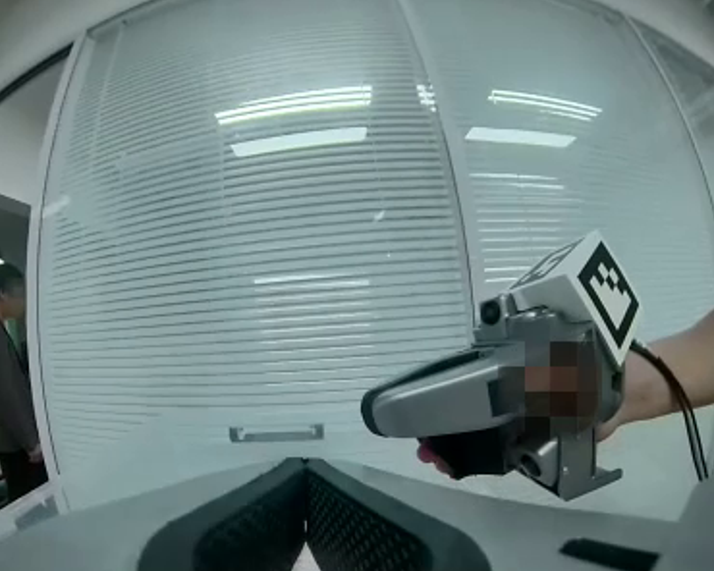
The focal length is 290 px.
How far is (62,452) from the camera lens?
45.6 cm

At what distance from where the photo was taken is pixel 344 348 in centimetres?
56.0

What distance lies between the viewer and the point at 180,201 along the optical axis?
57.3 centimetres

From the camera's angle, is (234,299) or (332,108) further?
(332,108)

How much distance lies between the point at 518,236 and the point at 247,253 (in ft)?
1.90

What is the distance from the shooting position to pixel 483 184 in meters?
0.63

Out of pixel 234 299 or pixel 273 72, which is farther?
pixel 273 72

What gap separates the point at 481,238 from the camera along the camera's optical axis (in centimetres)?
61.1

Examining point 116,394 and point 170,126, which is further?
point 170,126

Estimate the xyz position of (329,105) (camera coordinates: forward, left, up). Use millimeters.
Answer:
(633, 53, 423)

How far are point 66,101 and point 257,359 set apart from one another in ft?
3.46

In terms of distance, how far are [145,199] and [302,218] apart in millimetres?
383

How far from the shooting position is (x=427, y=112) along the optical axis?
644 mm

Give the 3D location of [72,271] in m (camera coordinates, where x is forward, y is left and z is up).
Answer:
(0.525, 0.704, 0.057)

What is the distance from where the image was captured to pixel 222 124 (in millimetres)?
608

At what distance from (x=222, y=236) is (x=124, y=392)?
1.412ft

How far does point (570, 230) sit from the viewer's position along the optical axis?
634 mm
